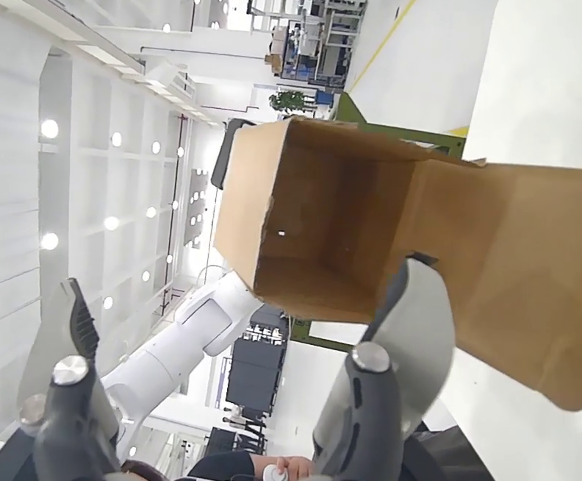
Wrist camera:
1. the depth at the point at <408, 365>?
9 centimeters
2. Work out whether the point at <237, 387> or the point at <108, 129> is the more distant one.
the point at <108, 129>
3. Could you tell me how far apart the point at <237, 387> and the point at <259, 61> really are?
435 centimeters
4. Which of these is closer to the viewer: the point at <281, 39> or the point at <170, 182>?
the point at <281, 39>
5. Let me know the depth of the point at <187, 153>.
672 centimeters
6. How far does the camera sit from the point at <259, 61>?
492 centimeters
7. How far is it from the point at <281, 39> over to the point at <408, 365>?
543 centimeters
